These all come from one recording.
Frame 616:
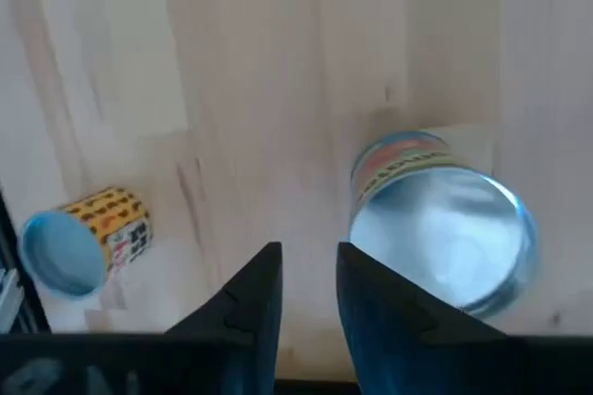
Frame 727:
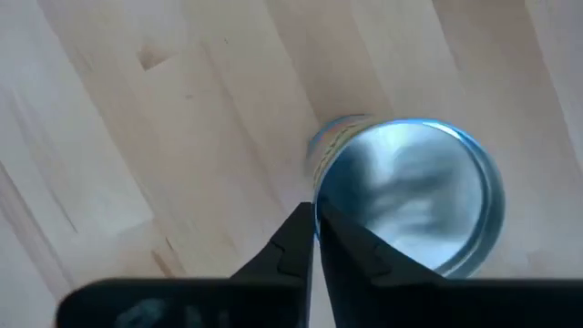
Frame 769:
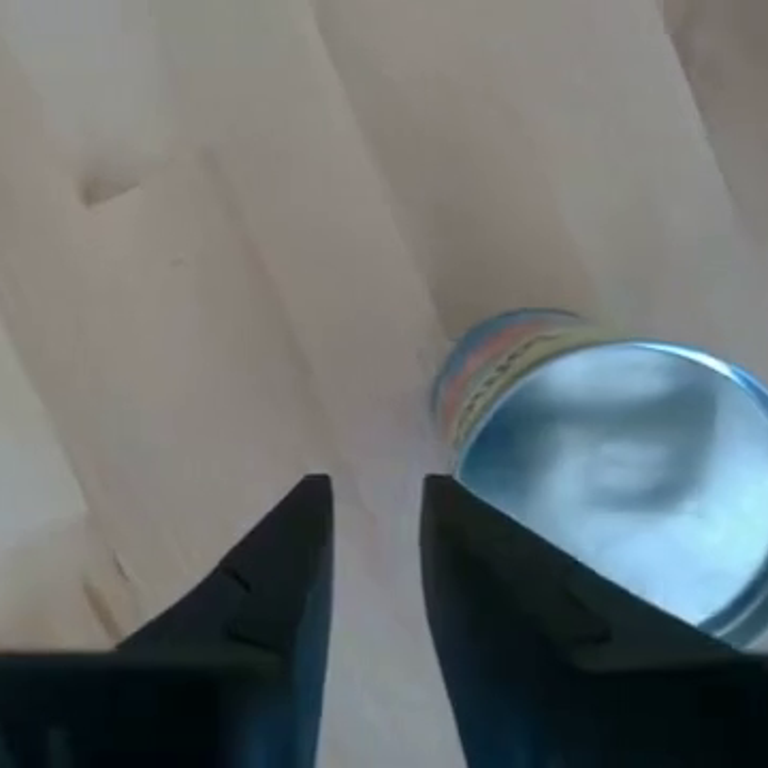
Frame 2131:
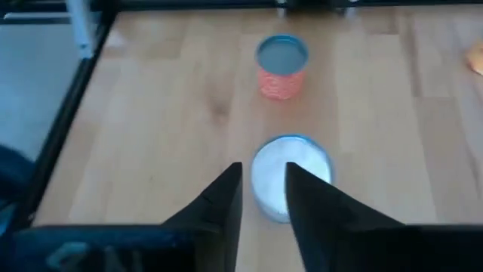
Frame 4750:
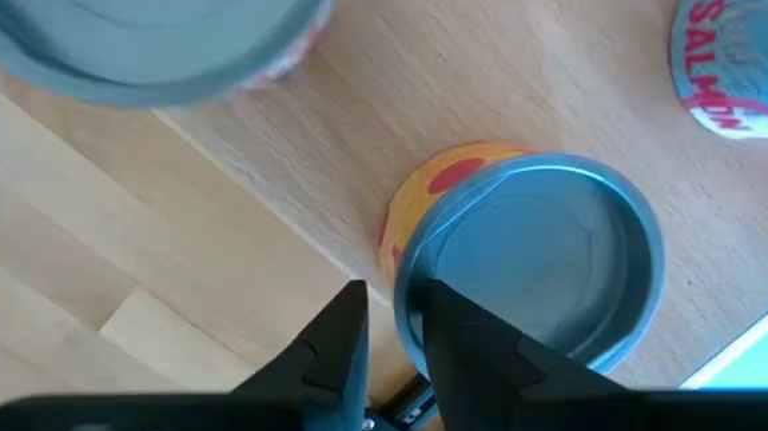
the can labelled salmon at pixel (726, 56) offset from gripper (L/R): 8.1 centimetres right
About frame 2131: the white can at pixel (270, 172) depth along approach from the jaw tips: 8.0 centimetres
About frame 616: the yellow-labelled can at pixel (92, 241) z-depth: 22.2 centimetres
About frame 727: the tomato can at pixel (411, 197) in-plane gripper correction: 3.7 centimetres right, 0.2 centimetres up
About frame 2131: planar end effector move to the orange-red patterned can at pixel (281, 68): 3.8 centimetres right, 2.7 centimetres up
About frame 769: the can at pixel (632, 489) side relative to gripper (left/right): right
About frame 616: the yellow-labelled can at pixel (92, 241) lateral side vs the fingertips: left
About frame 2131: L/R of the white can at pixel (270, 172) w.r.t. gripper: right
